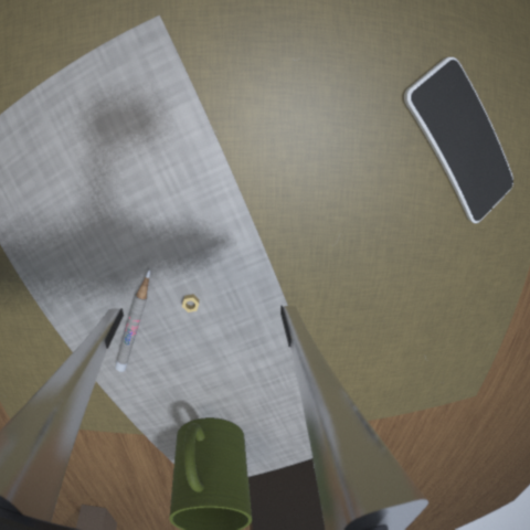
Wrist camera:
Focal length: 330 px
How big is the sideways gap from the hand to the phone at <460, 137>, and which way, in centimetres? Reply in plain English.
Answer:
Laterally, the phone at <460, 137> lies away from the gripper tips by 20.7 centimetres right.
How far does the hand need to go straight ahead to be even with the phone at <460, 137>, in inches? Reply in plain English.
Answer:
In the pointing direction, the distance still to close between the jaws and the phone at <460, 137> is 4.2 inches.
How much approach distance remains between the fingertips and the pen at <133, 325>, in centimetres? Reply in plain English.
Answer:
Moving straight along its axis, the tool tip reaches the level of the pen at <133, 325> after 9.5 centimetres.
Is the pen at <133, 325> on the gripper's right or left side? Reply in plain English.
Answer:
Relative to my fingers, the pen at <133, 325> is on my left.
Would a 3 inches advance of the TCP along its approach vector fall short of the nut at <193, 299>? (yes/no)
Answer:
Yes.
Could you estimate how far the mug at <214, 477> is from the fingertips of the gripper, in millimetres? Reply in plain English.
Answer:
The gap between the jaw tips and the mug at <214, 477> is about 209 millimetres.
